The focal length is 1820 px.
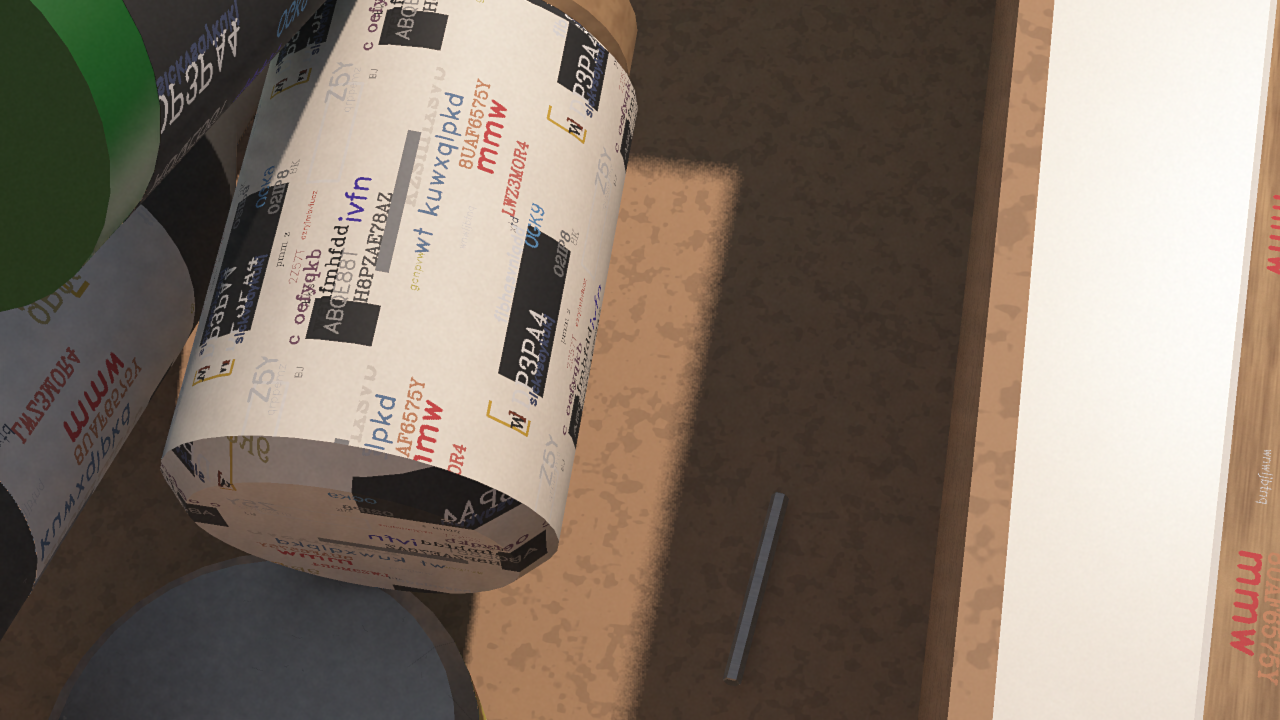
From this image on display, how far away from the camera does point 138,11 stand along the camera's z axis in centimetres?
24.0

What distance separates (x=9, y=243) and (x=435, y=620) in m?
0.137

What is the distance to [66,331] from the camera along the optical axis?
34.0 cm

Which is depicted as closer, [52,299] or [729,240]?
[52,299]

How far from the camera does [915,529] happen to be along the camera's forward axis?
39.4 cm

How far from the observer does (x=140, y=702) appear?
34.7 centimetres

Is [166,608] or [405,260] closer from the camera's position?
[405,260]

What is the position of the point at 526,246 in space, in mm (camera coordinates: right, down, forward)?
(-20, -20, 320)

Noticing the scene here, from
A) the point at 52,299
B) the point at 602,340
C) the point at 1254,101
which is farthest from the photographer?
the point at 1254,101

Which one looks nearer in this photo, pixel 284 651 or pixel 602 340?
pixel 284 651

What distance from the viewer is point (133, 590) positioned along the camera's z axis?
0.399m

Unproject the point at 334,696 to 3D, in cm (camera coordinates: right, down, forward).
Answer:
(-5.8, 6.4, 34.5)

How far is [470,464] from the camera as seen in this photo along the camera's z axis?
303 mm

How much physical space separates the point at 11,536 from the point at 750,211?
19.9 cm

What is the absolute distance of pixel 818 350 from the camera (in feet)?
1.382

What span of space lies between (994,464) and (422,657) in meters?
0.165

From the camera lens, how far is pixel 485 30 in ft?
1.077

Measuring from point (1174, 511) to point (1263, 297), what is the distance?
861mm

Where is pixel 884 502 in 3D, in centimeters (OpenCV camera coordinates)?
(5.4, 3.1, 39.9)

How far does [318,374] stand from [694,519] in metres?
0.122

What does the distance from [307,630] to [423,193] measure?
9.4cm

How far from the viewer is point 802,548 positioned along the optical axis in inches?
15.51

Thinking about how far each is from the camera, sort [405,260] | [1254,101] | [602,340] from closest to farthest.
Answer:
[405,260] < [602,340] < [1254,101]
